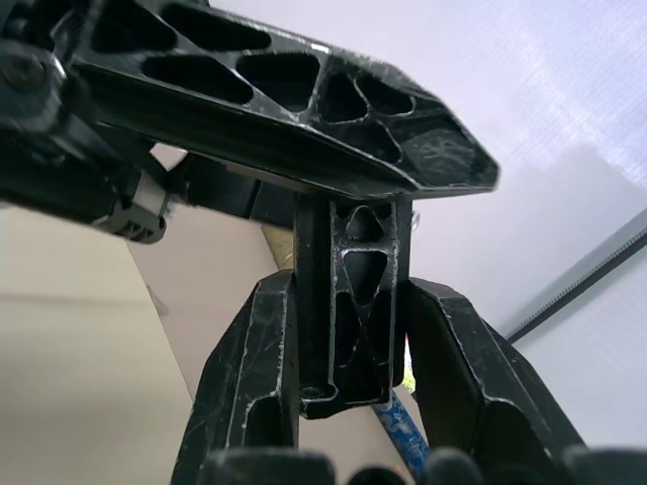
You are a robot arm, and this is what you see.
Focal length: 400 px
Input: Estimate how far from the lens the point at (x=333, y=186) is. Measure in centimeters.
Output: 8.2 cm
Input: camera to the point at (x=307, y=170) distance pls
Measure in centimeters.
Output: 7.8 cm
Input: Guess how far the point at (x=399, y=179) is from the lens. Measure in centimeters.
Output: 7.9 cm
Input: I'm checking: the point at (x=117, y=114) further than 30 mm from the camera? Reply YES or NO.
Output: YES
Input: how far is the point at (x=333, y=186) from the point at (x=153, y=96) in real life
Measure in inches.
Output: 1.5 in
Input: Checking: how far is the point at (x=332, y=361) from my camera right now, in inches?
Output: 3.6 in
